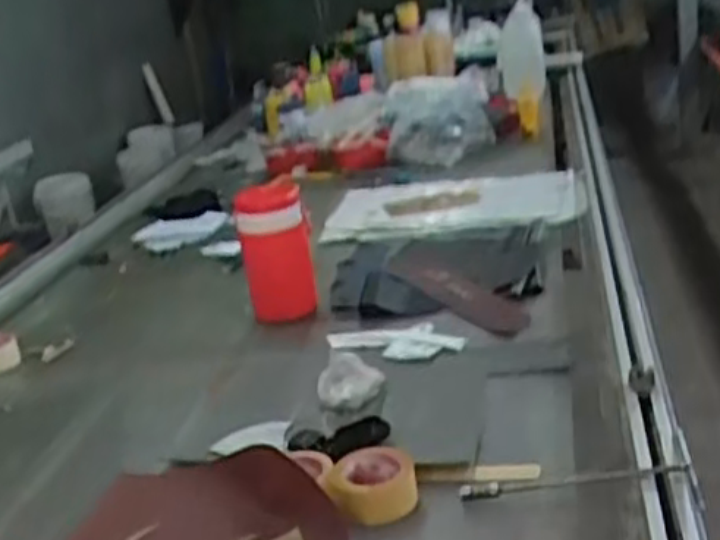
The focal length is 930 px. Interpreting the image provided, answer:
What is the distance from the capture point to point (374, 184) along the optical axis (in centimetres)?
229.0

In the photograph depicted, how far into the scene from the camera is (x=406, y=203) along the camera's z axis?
219.8cm

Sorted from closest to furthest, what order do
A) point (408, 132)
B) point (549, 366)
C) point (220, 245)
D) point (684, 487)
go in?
point (684, 487) → point (549, 366) → point (220, 245) → point (408, 132)

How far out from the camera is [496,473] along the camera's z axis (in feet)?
3.83

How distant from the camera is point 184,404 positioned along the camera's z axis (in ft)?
5.26

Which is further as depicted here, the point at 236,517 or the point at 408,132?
the point at 408,132

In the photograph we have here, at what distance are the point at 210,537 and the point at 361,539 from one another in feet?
0.69

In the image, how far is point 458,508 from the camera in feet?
3.75

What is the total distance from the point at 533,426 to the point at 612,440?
0.12 metres

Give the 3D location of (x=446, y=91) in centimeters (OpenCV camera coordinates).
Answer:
(23.8, -48.9, 255.8)

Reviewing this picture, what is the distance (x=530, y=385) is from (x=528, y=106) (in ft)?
4.74

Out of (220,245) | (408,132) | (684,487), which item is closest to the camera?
(684,487)

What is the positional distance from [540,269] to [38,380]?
0.93 m

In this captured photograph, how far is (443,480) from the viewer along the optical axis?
3.900 feet

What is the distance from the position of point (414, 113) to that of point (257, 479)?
1.55 metres

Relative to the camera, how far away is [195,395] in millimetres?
1612

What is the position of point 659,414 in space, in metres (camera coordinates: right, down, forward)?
(0.389, 0.188, 1.213)

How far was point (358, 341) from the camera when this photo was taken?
5.152 feet

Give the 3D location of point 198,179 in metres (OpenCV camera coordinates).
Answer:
(-0.451, -0.252, 2.600)

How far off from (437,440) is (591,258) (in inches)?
28.26

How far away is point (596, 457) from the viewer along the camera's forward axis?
4.461 ft

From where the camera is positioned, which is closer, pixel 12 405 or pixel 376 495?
pixel 376 495

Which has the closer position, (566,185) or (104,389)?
(104,389)
